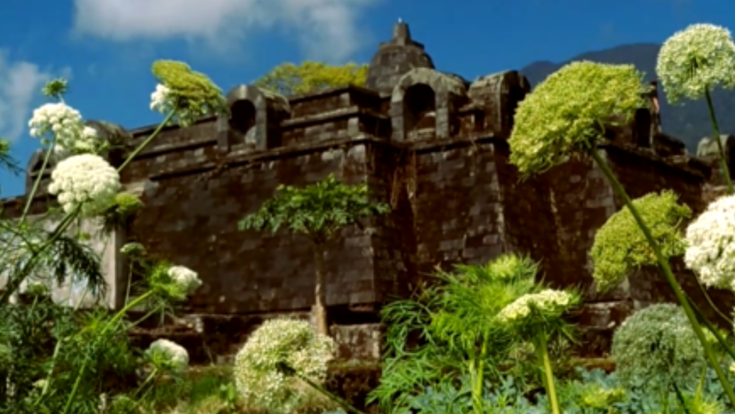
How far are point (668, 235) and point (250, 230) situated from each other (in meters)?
15.0

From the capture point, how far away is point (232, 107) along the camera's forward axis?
61.8ft

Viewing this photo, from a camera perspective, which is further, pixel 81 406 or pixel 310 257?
pixel 310 257

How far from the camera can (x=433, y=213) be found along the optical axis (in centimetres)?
1729

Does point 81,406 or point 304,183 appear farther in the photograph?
point 304,183

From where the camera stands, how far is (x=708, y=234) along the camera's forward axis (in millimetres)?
2479

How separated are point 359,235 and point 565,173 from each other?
3.96 metres

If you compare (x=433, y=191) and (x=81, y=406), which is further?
(x=433, y=191)

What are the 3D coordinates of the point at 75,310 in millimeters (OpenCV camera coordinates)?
(-1433, 505, 5489)

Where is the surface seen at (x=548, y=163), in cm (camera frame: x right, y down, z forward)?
(47, -11, 291)

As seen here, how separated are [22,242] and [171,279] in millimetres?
828

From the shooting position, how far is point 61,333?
5.20 metres

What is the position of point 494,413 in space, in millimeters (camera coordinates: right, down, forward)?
(370, 602, 3275)

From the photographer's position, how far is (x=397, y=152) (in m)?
17.7

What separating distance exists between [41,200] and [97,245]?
4.47ft

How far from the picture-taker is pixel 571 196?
59.4ft

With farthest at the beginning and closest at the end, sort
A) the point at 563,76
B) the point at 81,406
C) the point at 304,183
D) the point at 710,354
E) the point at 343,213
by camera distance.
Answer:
1. the point at 304,183
2. the point at 343,213
3. the point at 81,406
4. the point at 563,76
5. the point at 710,354

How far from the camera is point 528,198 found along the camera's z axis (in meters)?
17.5

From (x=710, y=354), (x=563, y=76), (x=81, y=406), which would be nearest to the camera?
(x=710, y=354)

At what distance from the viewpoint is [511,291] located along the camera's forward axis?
329 cm

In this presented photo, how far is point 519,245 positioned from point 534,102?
13982 millimetres

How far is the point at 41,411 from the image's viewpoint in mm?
4951

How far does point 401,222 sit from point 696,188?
22.7ft
